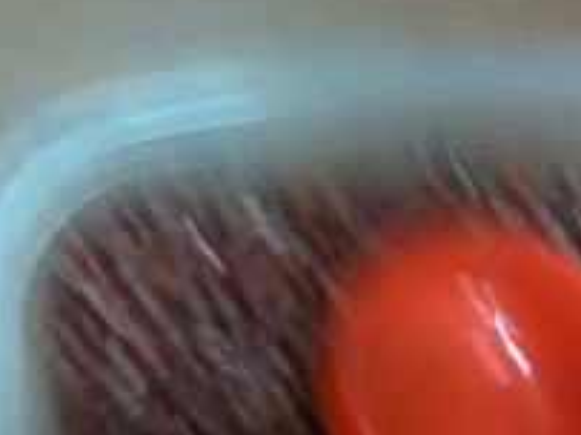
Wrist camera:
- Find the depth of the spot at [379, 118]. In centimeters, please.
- ~21.4 centimeters
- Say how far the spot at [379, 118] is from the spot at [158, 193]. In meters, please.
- ~0.052 meters
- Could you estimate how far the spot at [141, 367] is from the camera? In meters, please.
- ~0.203 meters
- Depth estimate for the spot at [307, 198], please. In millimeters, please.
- ~216 millimeters
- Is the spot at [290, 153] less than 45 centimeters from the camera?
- yes
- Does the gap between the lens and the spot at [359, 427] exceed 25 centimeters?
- no
